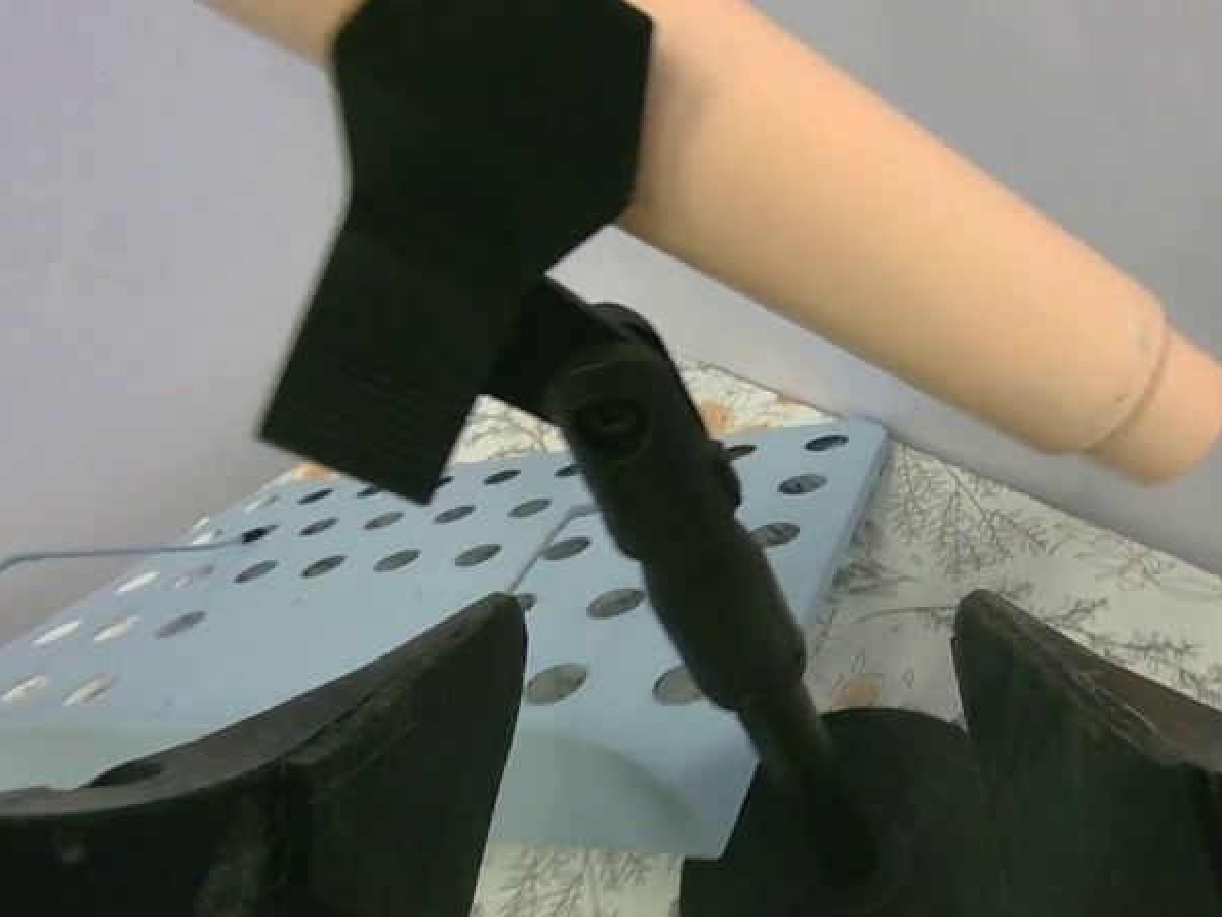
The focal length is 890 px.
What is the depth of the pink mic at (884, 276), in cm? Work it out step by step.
Physical span ≈ 3.0 cm
Endpoints: (838, 344), (965, 160)
Apparent span = √((965 − 838)² + (344 − 160)²) = 224 px
Distance from the camera = focal length × physical span / apparent span = 890 × 3.0 / 224 = 11.9 cm
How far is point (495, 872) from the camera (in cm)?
29.8
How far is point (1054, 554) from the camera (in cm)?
32.4
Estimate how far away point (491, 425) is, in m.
0.52
